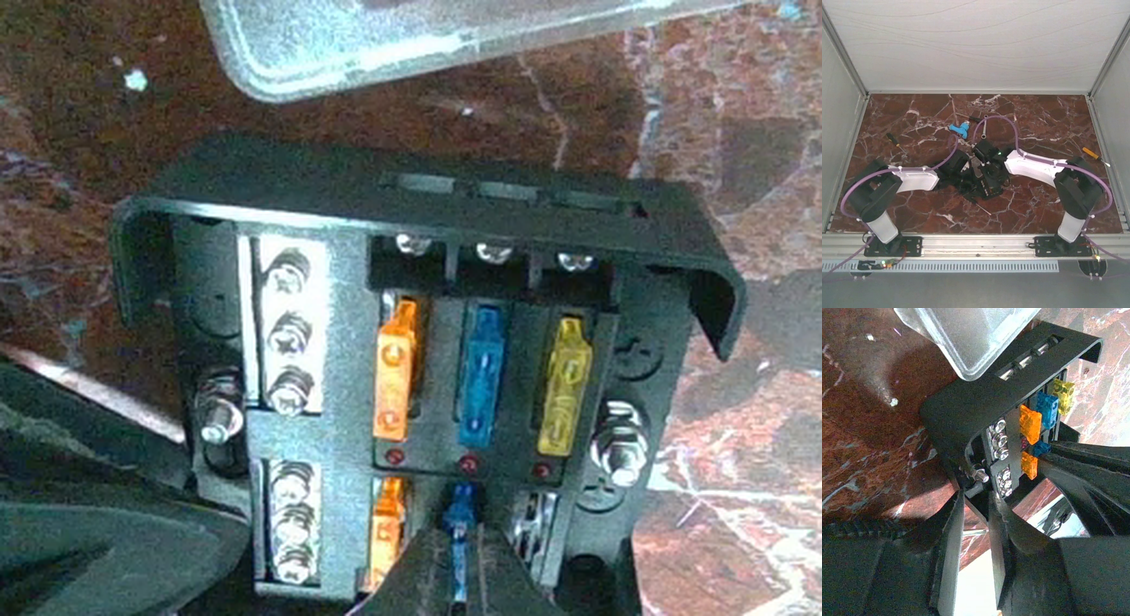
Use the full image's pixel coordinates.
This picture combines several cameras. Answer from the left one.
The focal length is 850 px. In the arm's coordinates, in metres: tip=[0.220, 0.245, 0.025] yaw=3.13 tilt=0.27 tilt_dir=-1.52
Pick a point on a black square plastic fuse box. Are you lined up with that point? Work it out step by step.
Black square plastic fuse box: pixel (439, 231)
Spot straight below the gripper: (439, 442)
Error right in the image ≈ 0.002 m
Error up in the image ≈ 0.058 m
Image right, in the arm's axes = (cos(yaw), sin(yaw)) = (cos(3.13), sin(3.13)) = (-1.000, 0.012)
Image up, in the arm's axes = (-sin(yaw), cos(yaw)) = (-0.012, -1.000)
Move = error right × image right + error up × image up = 0.002 × (-1.000, 0.012) + 0.058 × (-0.012, -1.000) = (-0.003, -0.058) m
Target = tip + move = (0.220, 0.245) + (-0.003, -0.058) = (0.217, 0.187) m
Length of the move = √((-0.003)² + (-0.058)²) = 0.058 m
Lined up (within 0.02 m)? 0.058 ≥ 0.02, so no
